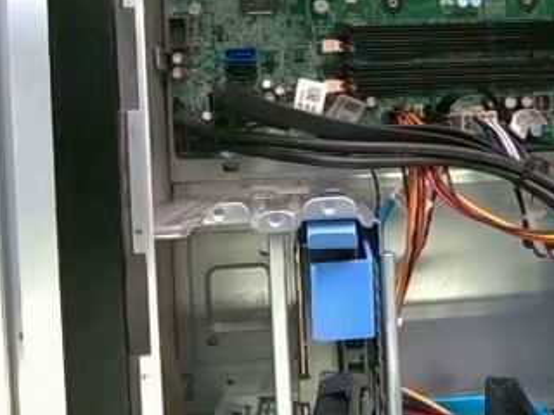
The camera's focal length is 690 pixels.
Prompt: What distance separates the blue bracket located at (336, 253) from the camera?
Response: 23.4 cm.

Prompt: Whats the length of the blue bracket located at (336, 253)
Response: 4.0 cm.

Prompt: i wonder if the blue bracket located at (336, 253) is wider than 1 cm
Response: Yes.

